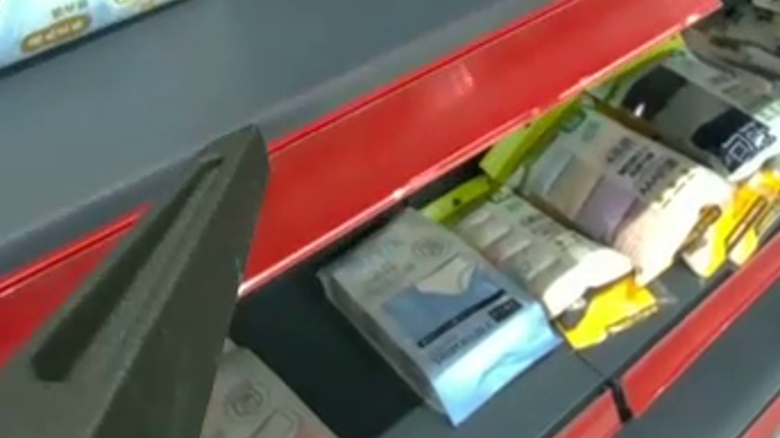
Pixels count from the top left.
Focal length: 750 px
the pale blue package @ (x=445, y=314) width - 4.9 in
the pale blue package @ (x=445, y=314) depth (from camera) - 25.8 in
